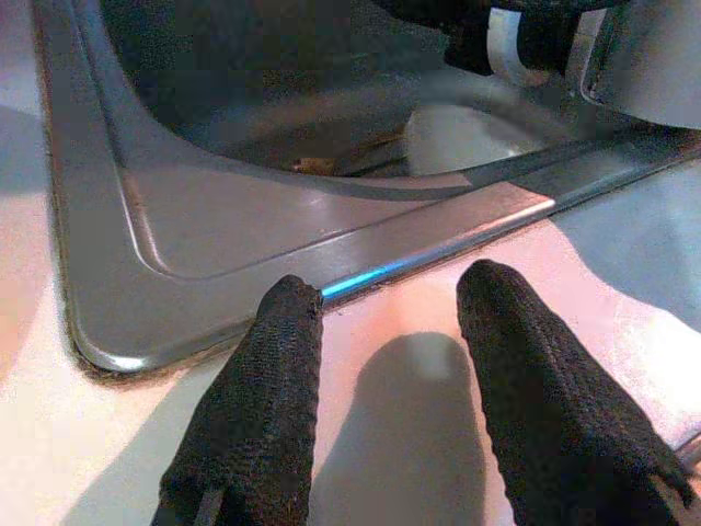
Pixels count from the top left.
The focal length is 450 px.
Input: how much farther is the spot at (353,229) compared to the spot at (301,378)
Output: 2.9 in
Input: Give the depth of the spot at (470,399) relative to the camera.
Output: 4.4 in
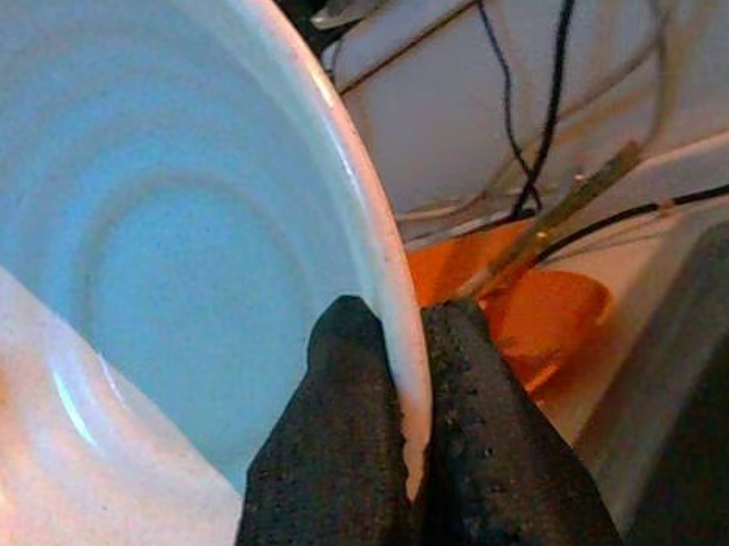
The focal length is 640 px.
Input: how much farther is the spot at (194,337) compared to the spot at (441,387)
Output: 2.8 in
Input: Give the depth of the spot at (211,188) relative to the camera.
Output: 5.1 in
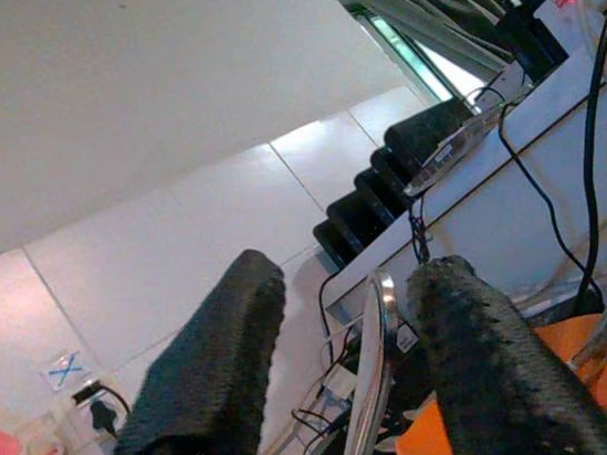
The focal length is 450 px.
Input: how much farther is the spot at (335,255) compared to the spot at (23,316)
Output: 6.5 in
Input: Give the depth of the spot at (393,66) relative to the camera.
Output: 53.7 in
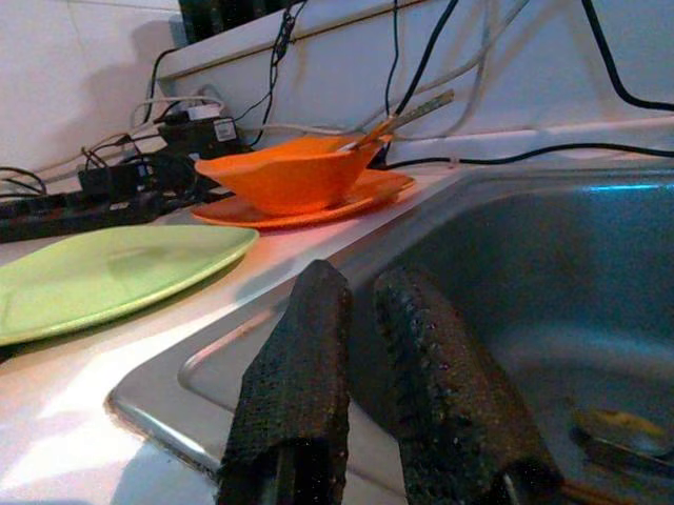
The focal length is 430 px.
Input: Give the depth of the spot at (153,47) relative to the camera.
Output: 33.0 in
